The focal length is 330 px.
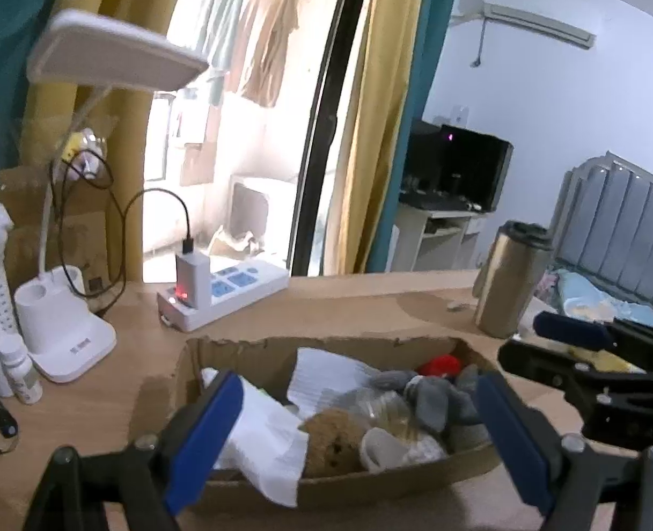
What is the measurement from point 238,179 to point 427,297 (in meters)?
2.29

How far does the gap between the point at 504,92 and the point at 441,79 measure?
1.444ft

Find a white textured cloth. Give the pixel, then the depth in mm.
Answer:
[327, 380], 257 mm

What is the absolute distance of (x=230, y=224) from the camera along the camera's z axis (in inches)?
102.86

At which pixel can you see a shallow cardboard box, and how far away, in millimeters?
(327, 493), 163 millimeters

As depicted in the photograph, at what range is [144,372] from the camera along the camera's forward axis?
0.923 feet

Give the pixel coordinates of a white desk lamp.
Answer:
(64, 337)

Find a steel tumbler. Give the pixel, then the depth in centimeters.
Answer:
(510, 278), 40.4 centimeters

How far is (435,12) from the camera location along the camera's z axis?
50.43 inches

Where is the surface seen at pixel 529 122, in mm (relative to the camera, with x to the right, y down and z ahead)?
(1295, -967, 1704)

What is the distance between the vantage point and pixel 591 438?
89mm

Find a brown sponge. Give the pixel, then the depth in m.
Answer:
[332, 439], 0.197 m

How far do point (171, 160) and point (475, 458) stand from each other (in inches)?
97.06

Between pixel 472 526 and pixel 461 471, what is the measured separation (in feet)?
0.17

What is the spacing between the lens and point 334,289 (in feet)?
1.69

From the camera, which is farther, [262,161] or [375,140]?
[262,161]

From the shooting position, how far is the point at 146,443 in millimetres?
70

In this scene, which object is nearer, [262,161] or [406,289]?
[406,289]

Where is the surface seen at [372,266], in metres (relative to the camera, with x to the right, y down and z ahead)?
(0.181, 0.001, 1.289)

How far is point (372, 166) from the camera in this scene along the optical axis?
3.370ft

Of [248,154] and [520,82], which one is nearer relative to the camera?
[520,82]

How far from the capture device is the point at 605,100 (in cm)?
135.6
